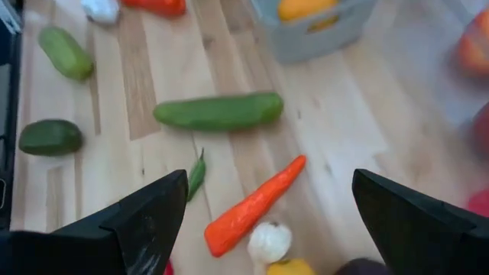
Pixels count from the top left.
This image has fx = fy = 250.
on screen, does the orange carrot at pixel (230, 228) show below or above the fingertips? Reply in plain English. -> The orange carrot at pixel (230, 228) appears below the fingertips in the picture.
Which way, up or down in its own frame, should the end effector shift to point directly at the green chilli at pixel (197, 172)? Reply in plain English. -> Go down.
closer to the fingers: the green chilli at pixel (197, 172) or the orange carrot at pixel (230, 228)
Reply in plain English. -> The orange carrot sits closer.
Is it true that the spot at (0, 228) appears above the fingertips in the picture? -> No.
